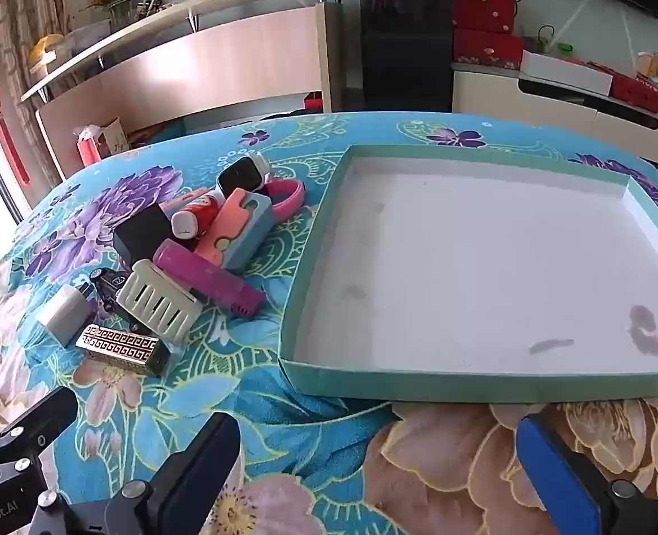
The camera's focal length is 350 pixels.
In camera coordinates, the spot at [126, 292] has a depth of 18.0 centimeters.
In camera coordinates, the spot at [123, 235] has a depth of 21.3 centimeters.
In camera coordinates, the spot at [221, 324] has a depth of 20.8 centimeters.
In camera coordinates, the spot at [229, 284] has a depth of 20.9 centimeters.
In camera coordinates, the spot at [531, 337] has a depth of 16.5 centimeters.
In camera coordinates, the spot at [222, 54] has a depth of 125.0 centimeters.
